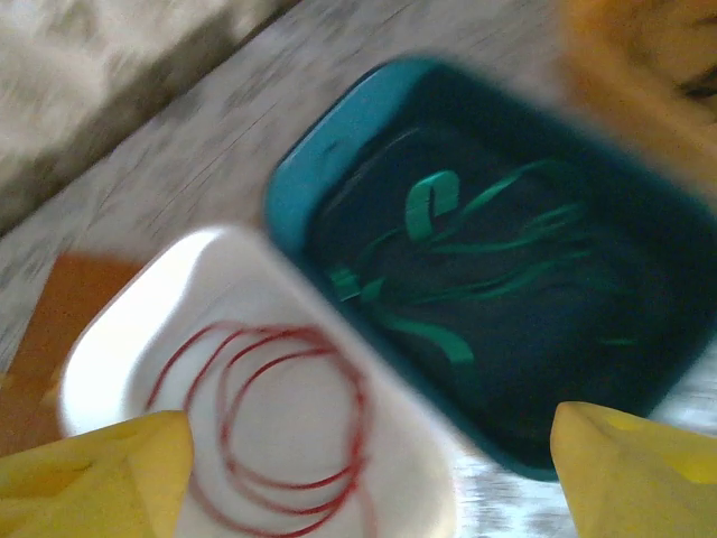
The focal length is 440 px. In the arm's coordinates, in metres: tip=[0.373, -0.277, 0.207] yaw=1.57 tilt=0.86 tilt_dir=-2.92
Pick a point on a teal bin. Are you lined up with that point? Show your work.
Teal bin: pixel (527, 271)
Going straight down, the gripper lands at: (448, 437)
Offset right in the image: about 0.058 m
Offset up in the image: about 0.097 m
Image right, in the arm's axes = (cos(yaw), sin(yaw)) = (cos(1.57), sin(1.57)) = (0.001, 1.000)
Image up, in the arm's axes = (-sin(yaw), cos(yaw)) = (-1.000, 0.001)
Move = offset right * image right + offset up * image up = 0.058 * (0.001, 1.000) + 0.097 * (-1.000, 0.001) = (-0.097, 0.058) m
New position = tip + move = (0.373, -0.277) + (-0.097, 0.058) = (0.276, -0.219) m
Distance to move = sqrt((-0.097)^2 + 0.058^2) = 0.113 m
Lined up (within 0.02 m)? 0.113 >= 0.02, so no
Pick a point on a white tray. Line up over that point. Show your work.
White tray: pixel (220, 274)
Going straight down, the gripper lands at: (448, 437)
Offset right in the image: about -0.150 m
Offset up in the image: about 0.112 m
Image right, in the arm's axes = (cos(yaw), sin(yaw)) = (cos(1.57), sin(1.57)) = (0.001, 1.000)
Image up, in the arm's axes = (-sin(yaw), cos(yaw)) = (-1.000, 0.001)
Move = offset right * image right + offset up * image up = -0.150 * (0.001, 1.000) + 0.112 * (-1.000, 0.001) = (-0.112, -0.150) m
New position = tip + move = (0.373, -0.277) + (-0.112, -0.150) = (0.261, -0.427) m
Distance to move = sqrt((-0.112)^2 + (-0.150)^2) = 0.187 m
Lined up already (within 0.02 m)? 0.187 >= 0.02, so no
